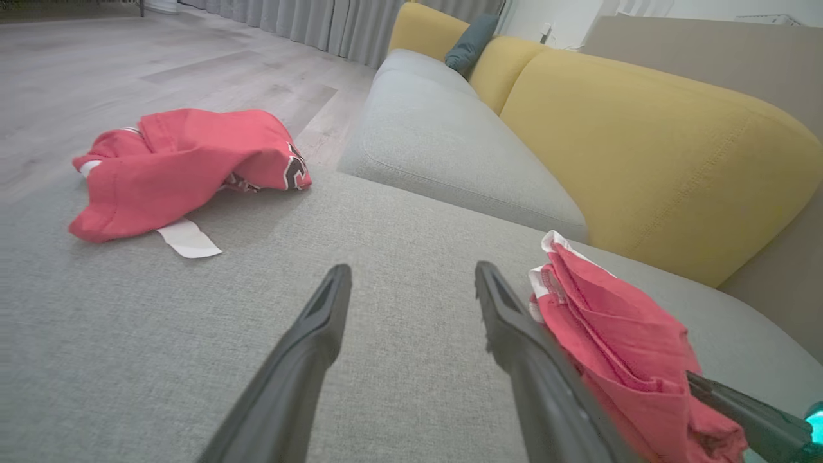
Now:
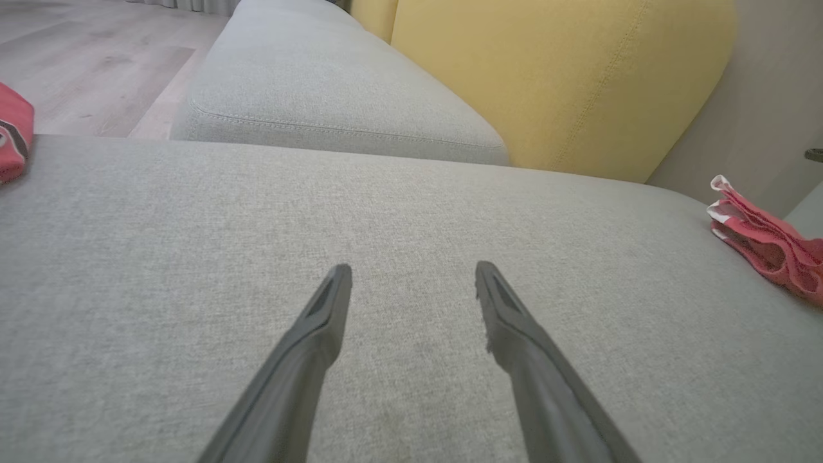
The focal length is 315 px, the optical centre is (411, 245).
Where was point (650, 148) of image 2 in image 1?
[724, 256]
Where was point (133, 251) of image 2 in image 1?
[374, 244]
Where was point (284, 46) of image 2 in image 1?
[424, 115]
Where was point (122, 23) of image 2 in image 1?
[287, 59]
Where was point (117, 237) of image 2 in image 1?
[365, 235]
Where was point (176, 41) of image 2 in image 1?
[324, 80]
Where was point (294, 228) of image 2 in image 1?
[446, 252]
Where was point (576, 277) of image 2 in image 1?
hidden
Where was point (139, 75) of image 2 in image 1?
[296, 104]
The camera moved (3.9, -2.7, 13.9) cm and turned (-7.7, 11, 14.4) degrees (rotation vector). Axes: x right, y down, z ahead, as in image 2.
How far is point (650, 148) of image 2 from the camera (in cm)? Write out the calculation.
Match in image 1: (724, 256)
Lens distortion: too large to triangulate
Estimated depth ~ 60.3 cm
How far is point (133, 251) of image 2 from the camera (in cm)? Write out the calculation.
Match in image 1: (374, 244)
Lens distortion: too large to triangulate
Estimated depth ~ 14.7 cm
